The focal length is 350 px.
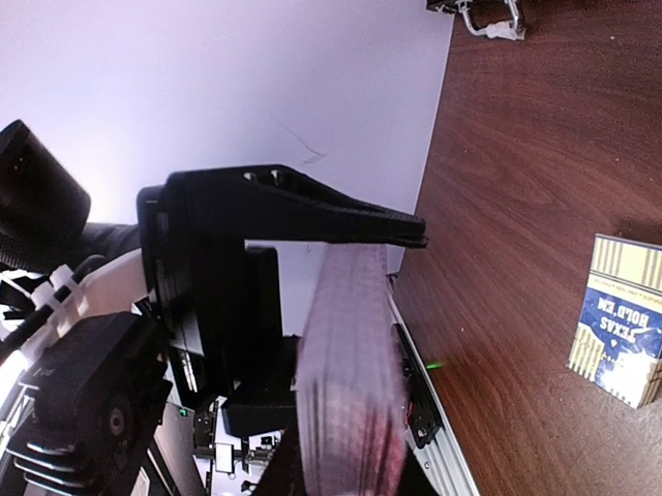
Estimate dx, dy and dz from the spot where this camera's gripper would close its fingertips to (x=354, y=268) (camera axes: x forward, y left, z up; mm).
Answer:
(11, -4, 48)

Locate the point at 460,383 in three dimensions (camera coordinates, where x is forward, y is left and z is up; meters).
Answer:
(0.355, -0.139, -0.154)

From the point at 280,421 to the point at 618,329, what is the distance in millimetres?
190

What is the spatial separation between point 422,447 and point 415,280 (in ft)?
0.786

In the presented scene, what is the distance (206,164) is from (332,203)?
1.422 ft

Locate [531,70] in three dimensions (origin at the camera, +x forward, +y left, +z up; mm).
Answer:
(257, -176, 158)

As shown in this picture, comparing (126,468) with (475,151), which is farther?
(475,151)

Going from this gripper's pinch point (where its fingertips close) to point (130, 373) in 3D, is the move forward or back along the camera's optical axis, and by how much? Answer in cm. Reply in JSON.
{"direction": "back", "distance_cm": 1.8}

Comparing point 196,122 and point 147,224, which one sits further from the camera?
point 196,122

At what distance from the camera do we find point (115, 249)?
0.142 m

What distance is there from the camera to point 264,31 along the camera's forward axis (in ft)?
1.369

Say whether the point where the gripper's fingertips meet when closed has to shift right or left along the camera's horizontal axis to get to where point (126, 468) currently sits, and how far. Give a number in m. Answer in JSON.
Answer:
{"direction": "left", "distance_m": 0.055}

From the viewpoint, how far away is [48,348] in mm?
60

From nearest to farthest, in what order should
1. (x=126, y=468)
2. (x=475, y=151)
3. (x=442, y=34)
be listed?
(x=126, y=468) < (x=475, y=151) < (x=442, y=34)

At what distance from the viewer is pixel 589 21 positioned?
0.590 ft

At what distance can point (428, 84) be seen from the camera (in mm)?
457

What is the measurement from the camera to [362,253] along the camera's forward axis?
10.8cm

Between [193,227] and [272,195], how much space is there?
0.093 feet

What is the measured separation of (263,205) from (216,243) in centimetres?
3.2

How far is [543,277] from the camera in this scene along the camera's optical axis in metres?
0.249

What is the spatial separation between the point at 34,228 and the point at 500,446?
1.235ft

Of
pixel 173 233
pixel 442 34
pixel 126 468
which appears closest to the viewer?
pixel 126 468

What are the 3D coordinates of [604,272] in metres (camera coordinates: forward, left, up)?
(0.170, -0.163, -0.016)

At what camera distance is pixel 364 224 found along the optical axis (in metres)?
0.110

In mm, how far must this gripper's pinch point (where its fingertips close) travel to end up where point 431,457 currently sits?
381

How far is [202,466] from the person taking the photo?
10.119 feet

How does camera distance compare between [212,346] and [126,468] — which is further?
[212,346]
